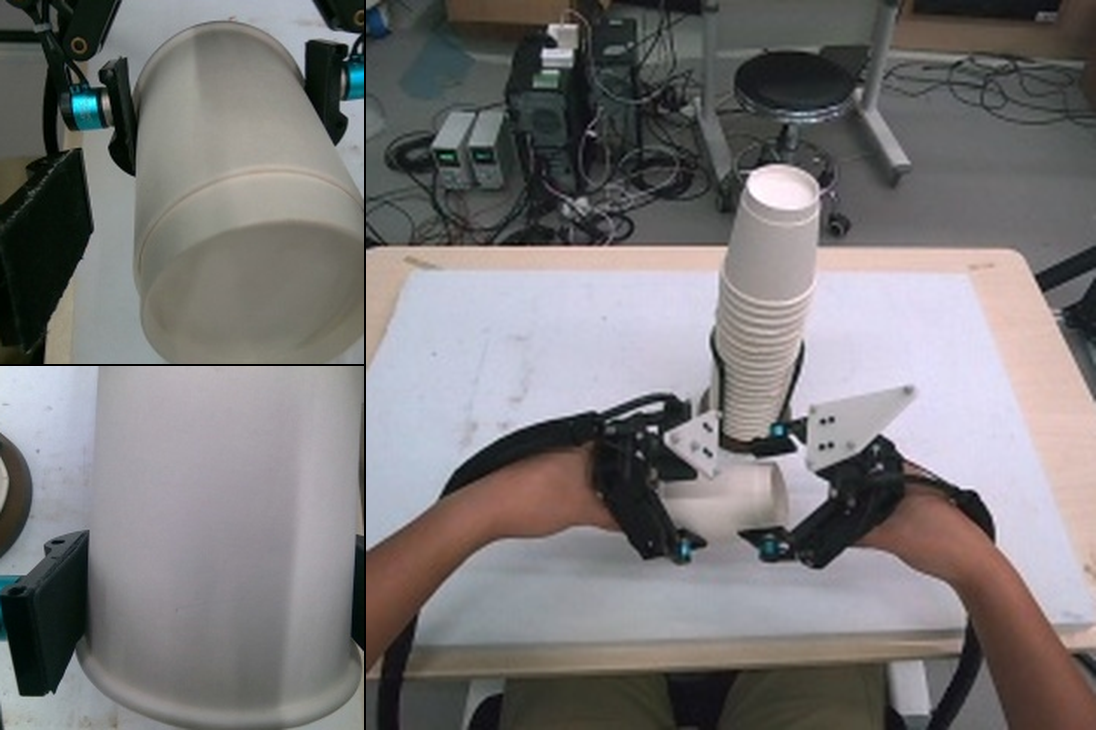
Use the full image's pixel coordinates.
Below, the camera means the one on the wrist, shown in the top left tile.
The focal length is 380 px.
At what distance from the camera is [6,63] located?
131.9 cm

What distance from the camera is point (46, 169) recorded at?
0.09 m

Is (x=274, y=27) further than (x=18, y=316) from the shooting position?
Yes

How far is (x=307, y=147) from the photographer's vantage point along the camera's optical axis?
8.3cm

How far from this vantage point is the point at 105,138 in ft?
0.98

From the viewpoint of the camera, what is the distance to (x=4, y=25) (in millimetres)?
1453

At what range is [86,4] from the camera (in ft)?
0.39

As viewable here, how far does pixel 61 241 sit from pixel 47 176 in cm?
1.5

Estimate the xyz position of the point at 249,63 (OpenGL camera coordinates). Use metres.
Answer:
(0.022, 0.038, -0.122)

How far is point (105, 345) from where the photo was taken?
0.674ft

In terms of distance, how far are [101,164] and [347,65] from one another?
19.1cm

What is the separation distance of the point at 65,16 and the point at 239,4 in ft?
1.14

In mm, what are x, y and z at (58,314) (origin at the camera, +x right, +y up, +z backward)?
(-69, -74, -216)

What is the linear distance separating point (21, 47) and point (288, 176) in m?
1.51

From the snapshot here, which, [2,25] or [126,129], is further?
[2,25]

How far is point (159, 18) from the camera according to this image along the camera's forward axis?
0.40 meters

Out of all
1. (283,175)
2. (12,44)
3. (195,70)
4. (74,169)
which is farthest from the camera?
(12,44)
